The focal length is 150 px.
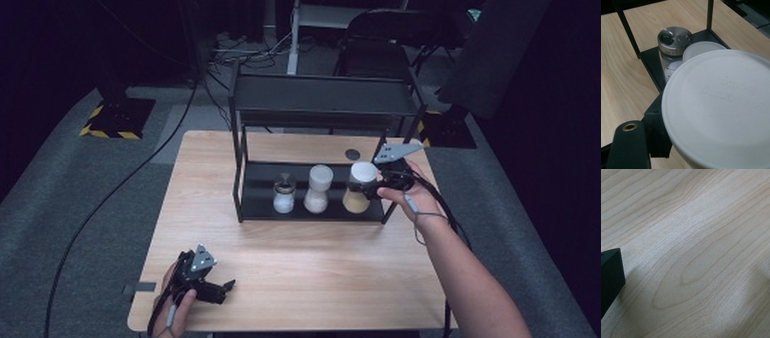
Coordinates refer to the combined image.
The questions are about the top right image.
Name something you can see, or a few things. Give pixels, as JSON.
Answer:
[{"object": "wide white lid", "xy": [734, 106]}]

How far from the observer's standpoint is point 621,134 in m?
0.068

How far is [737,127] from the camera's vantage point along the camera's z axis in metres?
0.062

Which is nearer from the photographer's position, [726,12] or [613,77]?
[613,77]

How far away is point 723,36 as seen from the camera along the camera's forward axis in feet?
1.386

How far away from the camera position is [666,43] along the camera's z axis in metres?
0.233

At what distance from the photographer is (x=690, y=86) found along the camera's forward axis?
78 millimetres

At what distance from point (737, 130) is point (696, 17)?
475mm

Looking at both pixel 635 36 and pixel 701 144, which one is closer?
pixel 701 144

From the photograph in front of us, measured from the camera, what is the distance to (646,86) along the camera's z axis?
0.335 metres

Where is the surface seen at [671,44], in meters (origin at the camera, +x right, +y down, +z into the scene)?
(-0.020, -0.059, 0.232)

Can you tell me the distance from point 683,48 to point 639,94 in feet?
0.484

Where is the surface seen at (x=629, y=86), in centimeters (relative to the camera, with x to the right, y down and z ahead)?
(-11.3, 0.5, 33.7)

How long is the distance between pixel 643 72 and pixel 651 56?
0.042 m

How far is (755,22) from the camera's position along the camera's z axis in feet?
5.043

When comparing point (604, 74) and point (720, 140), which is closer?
point (720, 140)

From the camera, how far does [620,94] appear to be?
32.6cm
